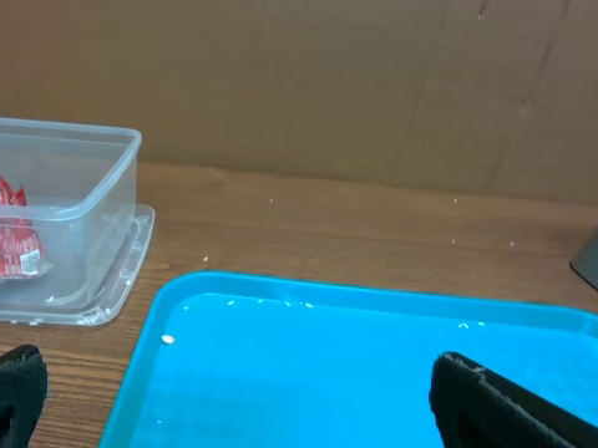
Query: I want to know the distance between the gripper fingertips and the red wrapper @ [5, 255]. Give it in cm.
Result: ~26.4 centimetres
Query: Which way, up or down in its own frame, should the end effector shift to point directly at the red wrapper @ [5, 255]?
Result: down
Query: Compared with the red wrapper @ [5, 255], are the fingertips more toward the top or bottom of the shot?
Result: bottom
